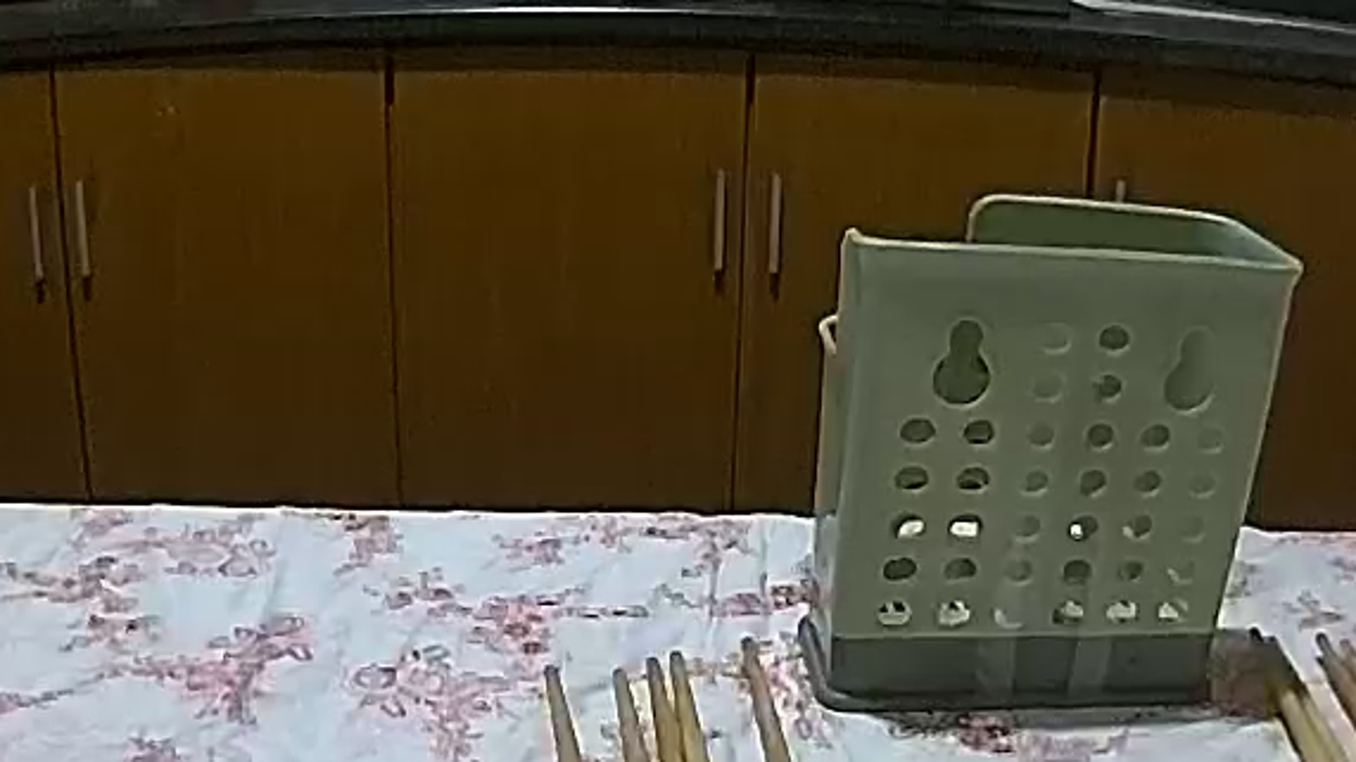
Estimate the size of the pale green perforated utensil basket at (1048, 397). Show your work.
True size ≈ 15.3 cm
Edges: (1036, 705), (1069, 201)
Size in the image = sqrt((1069 - 1036)^2 + (705 - 201)^2) = 505 px
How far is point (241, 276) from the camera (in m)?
1.550
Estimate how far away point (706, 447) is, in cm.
161.6
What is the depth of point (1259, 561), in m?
0.525
